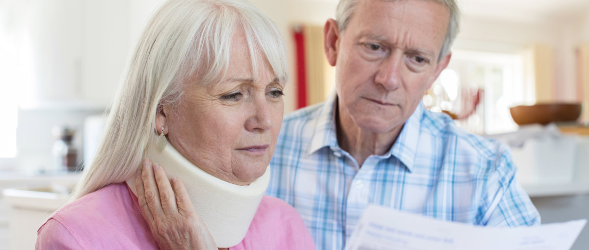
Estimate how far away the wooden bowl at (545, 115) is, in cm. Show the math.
Edges: (511, 116), (581, 110)
True span ≈ 32.9 cm
Apparent span = sqrt((581 - 511)^2 + (116 - 110)^2) = 70 px
Focal length ≈ 470 px
Depth = focal length * true span / apparent span = 470 * 32.9 / 70 = 220.9 cm
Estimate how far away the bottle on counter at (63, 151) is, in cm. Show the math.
Edges: (62, 126), (65, 171)
True span ≈ 36.7 cm
Apparent span = sqrt((65 - 62)^2 + (171 - 126)^2) = 45 px
Depth = focal length * true span / apparent span = 470 * 36.7 / 45 = 383.3 cm
